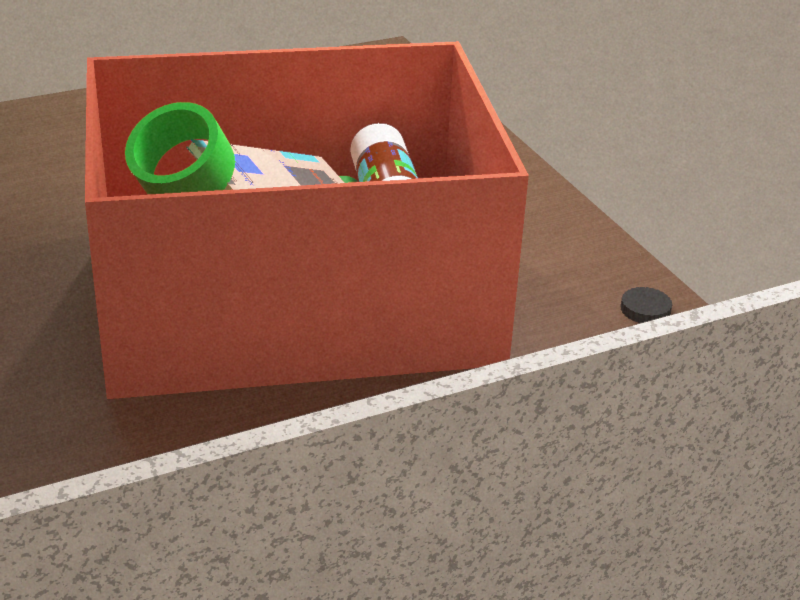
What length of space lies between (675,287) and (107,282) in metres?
0.63

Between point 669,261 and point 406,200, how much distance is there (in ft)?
6.98

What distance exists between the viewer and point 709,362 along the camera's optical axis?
111.5 cm

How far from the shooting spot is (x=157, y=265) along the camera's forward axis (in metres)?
1.23

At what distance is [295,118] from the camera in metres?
1.50

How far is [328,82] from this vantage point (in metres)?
1.48

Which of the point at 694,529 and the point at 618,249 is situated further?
the point at 618,249

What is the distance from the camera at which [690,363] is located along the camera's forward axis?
1.10 m

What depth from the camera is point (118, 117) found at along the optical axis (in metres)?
1.46

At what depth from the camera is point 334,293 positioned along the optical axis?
1282mm

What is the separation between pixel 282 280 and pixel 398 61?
0.34 m

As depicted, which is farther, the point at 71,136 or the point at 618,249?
the point at 71,136

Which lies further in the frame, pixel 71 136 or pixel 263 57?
pixel 71 136

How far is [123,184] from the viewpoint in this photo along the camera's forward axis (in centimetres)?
150.6

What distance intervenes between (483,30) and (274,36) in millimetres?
673

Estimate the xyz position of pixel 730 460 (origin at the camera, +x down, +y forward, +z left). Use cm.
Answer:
(14.3, 120.4, -29.4)

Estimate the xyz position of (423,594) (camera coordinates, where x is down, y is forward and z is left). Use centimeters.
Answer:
(24.2, 111.2, -1.9)

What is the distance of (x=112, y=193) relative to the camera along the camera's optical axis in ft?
4.95

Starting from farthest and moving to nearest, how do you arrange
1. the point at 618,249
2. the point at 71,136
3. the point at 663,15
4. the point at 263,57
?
the point at 663,15 > the point at 71,136 > the point at 618,249 > the point at 263,57

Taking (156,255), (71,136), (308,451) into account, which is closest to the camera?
(308,451)

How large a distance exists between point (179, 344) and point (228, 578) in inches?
13.28

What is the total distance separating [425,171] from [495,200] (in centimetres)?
32.2

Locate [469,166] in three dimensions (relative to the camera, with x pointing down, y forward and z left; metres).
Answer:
(-0.143, 1.452, -0.075)
